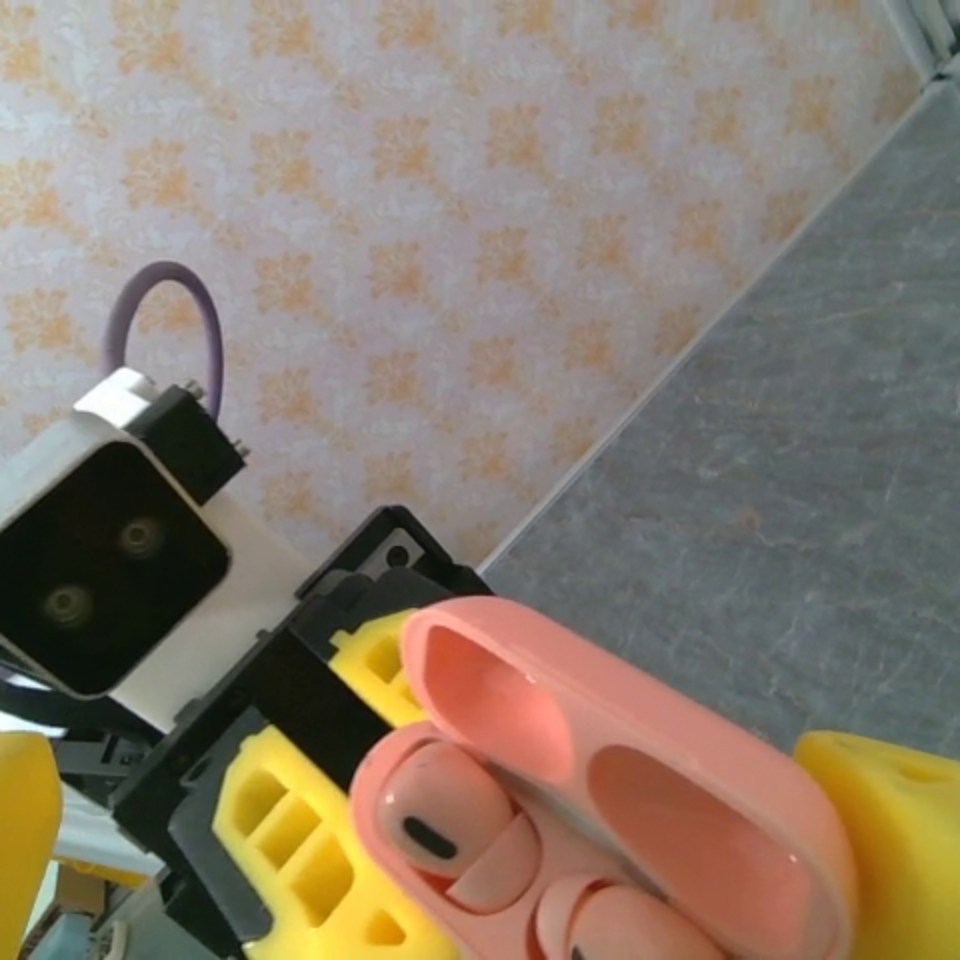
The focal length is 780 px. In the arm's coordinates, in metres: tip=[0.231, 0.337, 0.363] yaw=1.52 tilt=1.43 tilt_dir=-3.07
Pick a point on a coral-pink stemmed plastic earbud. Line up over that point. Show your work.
Coral-pink stemmed plastic earbud: at (447, 815)
Going straight down, the gripper lands at: (428, 771)
Offset right in the picture ≈ 0.000 m
Offset up in the picture ≈ -0.004 m
Picture right, in the arm's axes = (cos(yaw), sin(yaw)) = (cos(1.52), sin(1.52)) = (0.051, 0.999)
Picture up, in the arm's axes = (-sin(yaw), cos(yaw)) = (-0.999, 0.051)
Move = offset right × picture right + offset up × picture up = 0.000 × (0.051, 0.999) + (-0.004) × (-0.999, 0.051) = (0.004, 0.000) m
New position = tip + move = (0.231, 0.337) + (0.004, 0.000) = (0.235, 0.337) m
Length of the move = √(0.004² + 0.000²) = 0.004 m
Already lined up (within 0.02 m)? 0.004 < 0.02, so yes
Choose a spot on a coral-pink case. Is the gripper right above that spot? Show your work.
Coral-pink case: at (701, 815)
Going straight down, the gripper lands at: (428, 771)
Offset right in the picture ≈ 0.025 m
Offset up in the picture ≈ -0.009 m
Picture right, in the arm's axes = (cos(yaw), sin(yaw)) = (cos(1.52), sin(1.52)) = (0.051, 0.999)
Picture up, in the arm's axes = (-sin(yaw), cos(yaw)) = (-0.999, 0.051)
Move = offset right × picture right + offset up × picture up = 0.025 × (0.051, 0.999) + (-0.009) × (-0.999, 0.051) = (0.010, 0.025) m
New position = tip + move = (0.231, 0.337) + (0.010, 0.025) = (0.241, 0.362) m
Length of the move = √(0.010² + 0.025²) = 0.027 m
Lined up (within 0.02 m)? 0.027 ≥ 0.02, so no
